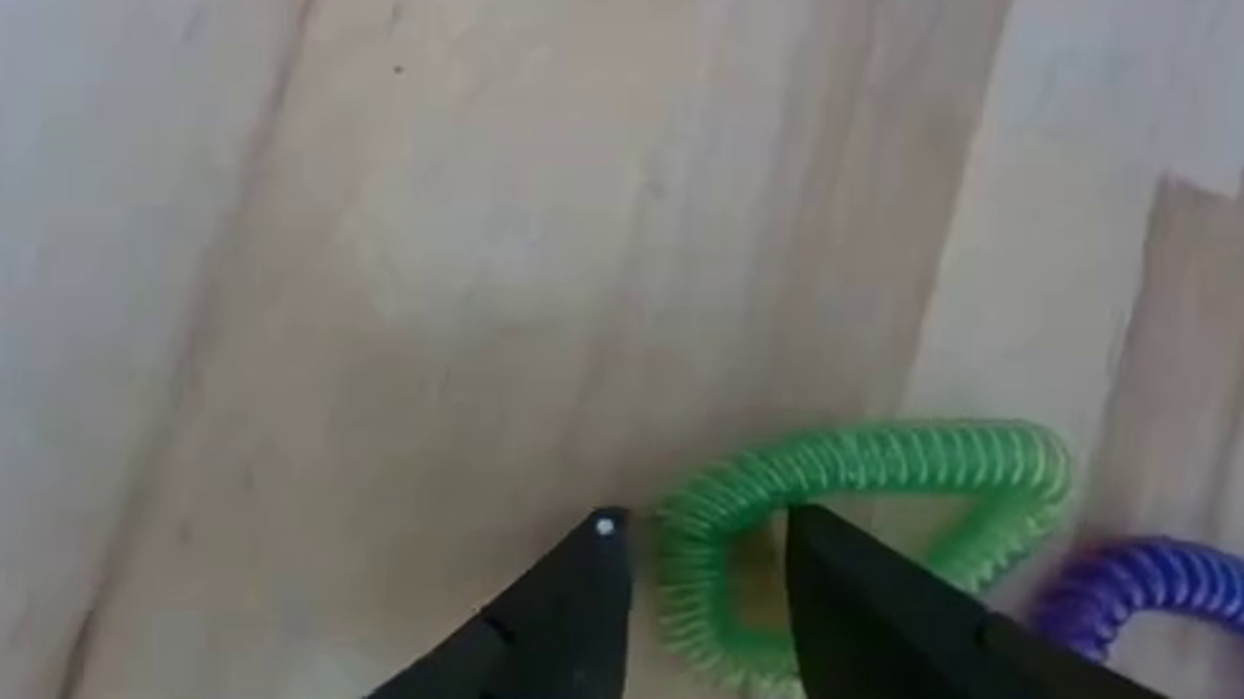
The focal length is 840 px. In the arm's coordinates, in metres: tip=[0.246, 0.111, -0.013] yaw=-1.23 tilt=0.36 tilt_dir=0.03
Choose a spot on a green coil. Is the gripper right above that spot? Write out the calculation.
Green coil: pixel (989, 459)
Where the gripper would land: (724, 557)
Error right in the picture ~ 0.035 m
Error up in the picture ~ 0.013 m
Picture right, in the arm's axes = (cos(yaw), sin(yaw)) = (cos(-1.23), sin(-1.23)) = (0.334, -0.942)
Picture up, in the arm's axes = (-sin(yaw), cos(yaw)) = (0.942, 0.334)
Move = error right * picture right + error up * picture up = 0.035 * (0.334, -0.942) + 0.013 * (0.942, 0.334) = (0.024, -0.029) m
Target = tip + move = (0.246, 0.111) + (0.024, -0.029) = (0.270, 0.082) m
Distance to move = sqrt(0.024**2 + (-0.029)**2) = 0.038 m
Lined up (within 0.02 m)? 0.038 >= 0.02, so no
